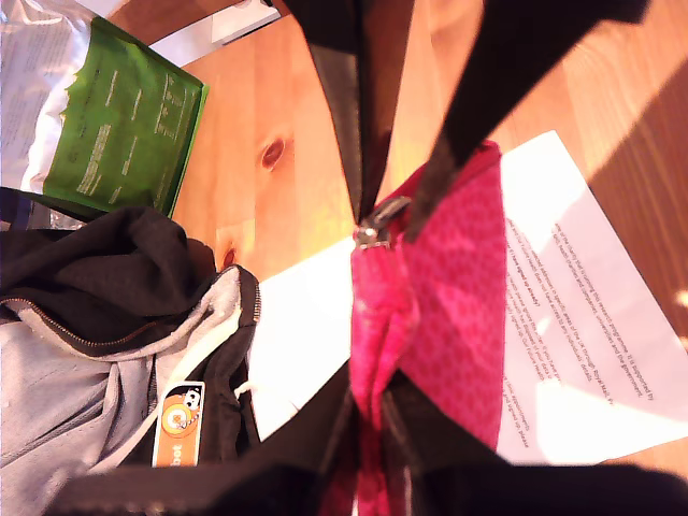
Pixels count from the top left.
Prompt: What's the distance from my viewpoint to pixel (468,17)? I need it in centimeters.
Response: 40.7 centimeters.

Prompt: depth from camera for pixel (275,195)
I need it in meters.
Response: 0.454 meters.

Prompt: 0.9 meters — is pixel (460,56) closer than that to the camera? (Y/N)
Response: Y.

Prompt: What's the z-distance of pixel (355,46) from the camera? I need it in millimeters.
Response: 115 millimeters.

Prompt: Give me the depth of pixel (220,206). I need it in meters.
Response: 0.484 meters.

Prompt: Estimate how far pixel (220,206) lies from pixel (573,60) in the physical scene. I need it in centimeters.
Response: 33.1 centimeters.

